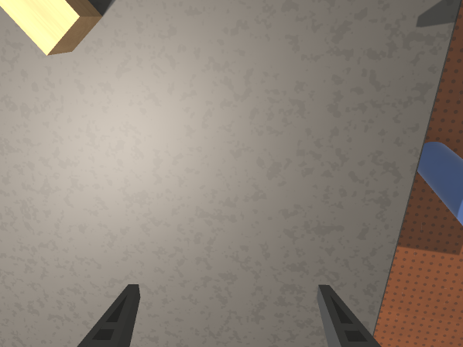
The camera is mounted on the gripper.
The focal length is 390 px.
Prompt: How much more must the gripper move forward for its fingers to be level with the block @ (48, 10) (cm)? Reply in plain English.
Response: To be level with the block @ (48, 10), the gripper must still advance 23.0cm.

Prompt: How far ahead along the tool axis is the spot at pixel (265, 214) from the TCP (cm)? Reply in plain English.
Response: The remaining forward travel before the fingers are even with the spot at pixel (265, 214) is 22.6cm.

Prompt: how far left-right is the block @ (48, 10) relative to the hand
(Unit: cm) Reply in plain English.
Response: The sideways correction needed to align the end effector with the block @ (48, 10) is 14.5cm left.

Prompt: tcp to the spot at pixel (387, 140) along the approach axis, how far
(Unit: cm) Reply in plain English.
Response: The forward distance from the fingertips along the gripper's pointing direction to the spot at pixel (387, 140) is 21.8cm.

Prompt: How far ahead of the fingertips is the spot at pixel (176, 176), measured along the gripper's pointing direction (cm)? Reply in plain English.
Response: Looking down the gripper's axis, the fingertips are behind the spot at pixel (176, 176) by 24.3cm.

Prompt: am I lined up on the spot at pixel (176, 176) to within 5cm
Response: no

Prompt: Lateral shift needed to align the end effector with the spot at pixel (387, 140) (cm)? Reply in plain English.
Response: Taken left-right from the claw, the spot at pixel (387, 140) is located 14.2cm right.

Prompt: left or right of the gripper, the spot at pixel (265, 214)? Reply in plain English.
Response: The spot at pixel (265, 214) is positioned to the gripper's right.

